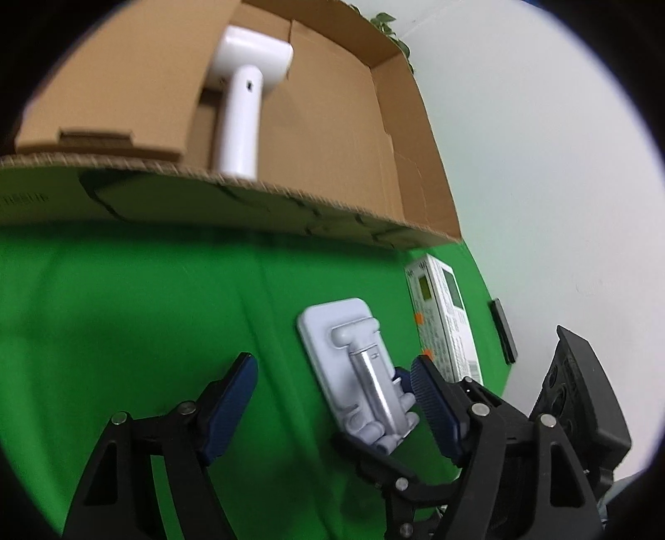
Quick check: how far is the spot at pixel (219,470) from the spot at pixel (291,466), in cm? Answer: I'd say 4.3 cm.
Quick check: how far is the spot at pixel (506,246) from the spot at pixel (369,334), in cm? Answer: I'd say 58.0 cm.
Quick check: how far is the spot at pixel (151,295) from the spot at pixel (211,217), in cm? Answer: I'd say 5.0 cm.
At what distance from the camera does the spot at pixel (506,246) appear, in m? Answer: It's roughly 0.545 m from the lens.
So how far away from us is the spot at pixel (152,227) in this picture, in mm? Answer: The spot at pixel (152,227) sits about 109 mm away.
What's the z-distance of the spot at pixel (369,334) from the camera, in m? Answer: About 0.169 m from the camera.
